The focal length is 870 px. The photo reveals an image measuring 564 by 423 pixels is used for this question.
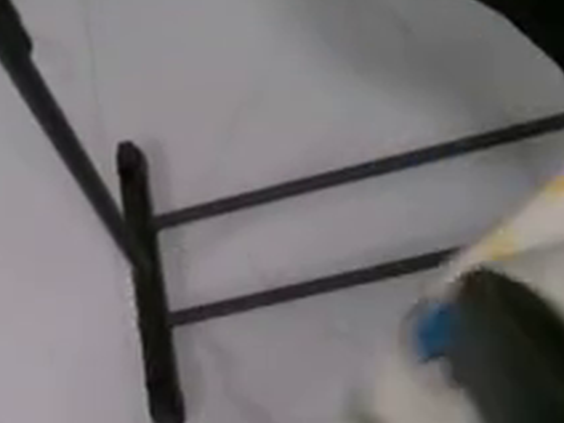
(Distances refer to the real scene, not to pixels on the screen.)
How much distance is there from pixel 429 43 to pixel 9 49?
69.9 cm

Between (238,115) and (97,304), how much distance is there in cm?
33.1

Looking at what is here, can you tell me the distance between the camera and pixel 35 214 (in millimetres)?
1190

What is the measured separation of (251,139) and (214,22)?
8.47 inches

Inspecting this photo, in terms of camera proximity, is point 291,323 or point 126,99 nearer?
point 291,323

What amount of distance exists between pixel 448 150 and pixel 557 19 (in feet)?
1.214

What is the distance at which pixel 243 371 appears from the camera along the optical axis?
1.050 meters

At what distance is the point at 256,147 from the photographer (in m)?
1.204

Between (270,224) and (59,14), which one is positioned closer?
(270,224)

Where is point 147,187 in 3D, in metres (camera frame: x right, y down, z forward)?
(-0.184, -0.032, 1.181)

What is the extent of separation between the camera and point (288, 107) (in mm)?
1228

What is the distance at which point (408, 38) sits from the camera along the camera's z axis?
4.125 feet

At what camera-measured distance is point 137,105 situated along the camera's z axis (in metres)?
1.264

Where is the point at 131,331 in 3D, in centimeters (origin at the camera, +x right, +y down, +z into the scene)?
(-19.1, 15.3, 108.9)

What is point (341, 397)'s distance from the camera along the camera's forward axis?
1011 mm

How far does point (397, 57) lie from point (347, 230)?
268 mm

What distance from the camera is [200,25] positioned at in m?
1.316

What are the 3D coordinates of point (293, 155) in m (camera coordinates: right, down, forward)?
(0.012, -0.072, 1.192)

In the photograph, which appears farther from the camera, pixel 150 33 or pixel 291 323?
pixel 150 33

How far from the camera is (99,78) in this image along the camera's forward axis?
1295 millimetres

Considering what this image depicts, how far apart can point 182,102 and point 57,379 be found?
0.437 meters
